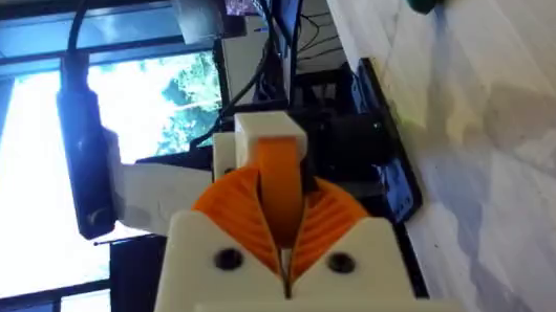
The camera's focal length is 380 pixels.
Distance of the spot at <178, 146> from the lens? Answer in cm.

~342.2 centimeters

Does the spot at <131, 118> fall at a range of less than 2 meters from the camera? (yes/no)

no

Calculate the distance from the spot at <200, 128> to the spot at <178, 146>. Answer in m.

~0.255 meters

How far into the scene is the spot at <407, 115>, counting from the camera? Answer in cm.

~38.6 centimeters

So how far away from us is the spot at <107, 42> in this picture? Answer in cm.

~375.4 centimeters

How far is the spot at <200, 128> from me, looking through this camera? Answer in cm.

~349.1 centimeters

